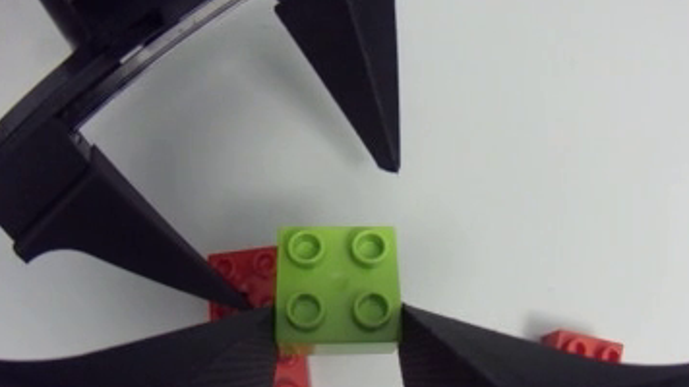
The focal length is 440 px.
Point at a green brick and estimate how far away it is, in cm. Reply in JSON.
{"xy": [337, 271], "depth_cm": 11.0}
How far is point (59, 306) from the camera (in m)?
0.184
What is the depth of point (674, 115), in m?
0.207
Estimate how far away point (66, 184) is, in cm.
9.2
